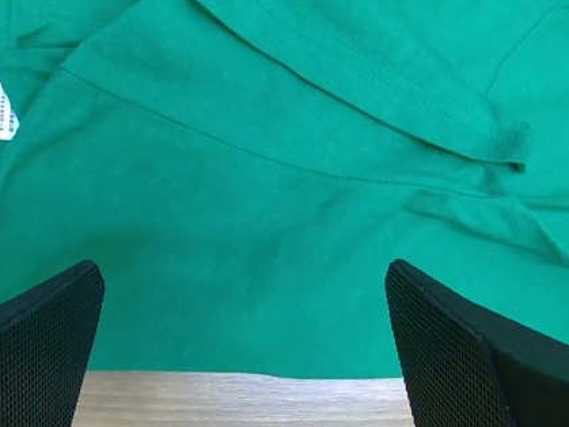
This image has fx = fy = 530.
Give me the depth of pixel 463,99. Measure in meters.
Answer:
0.27 meters
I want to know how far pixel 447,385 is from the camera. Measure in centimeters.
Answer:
10 centimeters
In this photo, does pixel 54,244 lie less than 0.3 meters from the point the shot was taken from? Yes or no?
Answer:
Yes
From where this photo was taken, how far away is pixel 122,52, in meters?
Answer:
0.20 meters
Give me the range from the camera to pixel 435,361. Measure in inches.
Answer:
4 inches
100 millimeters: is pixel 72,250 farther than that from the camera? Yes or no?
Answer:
Yes
